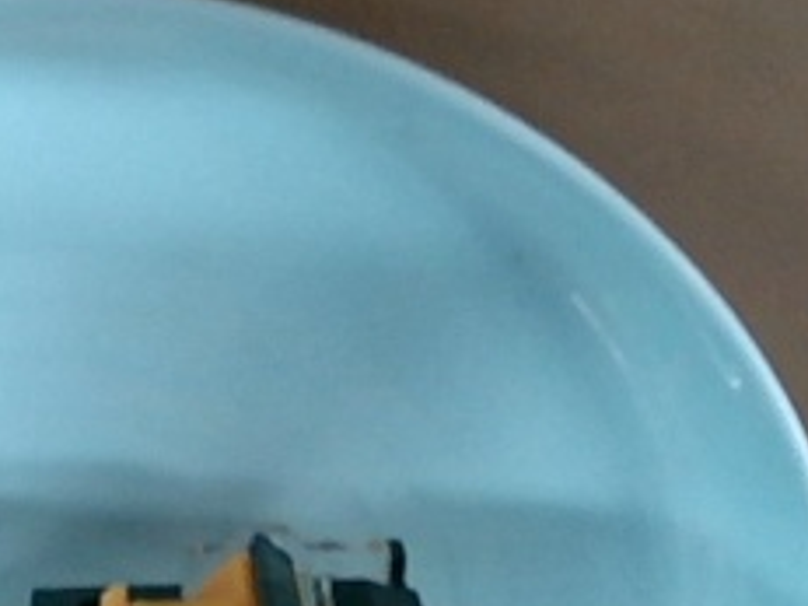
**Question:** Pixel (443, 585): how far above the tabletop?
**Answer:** 0.0 centimetres

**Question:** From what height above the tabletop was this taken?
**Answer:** 14.5 centimetres

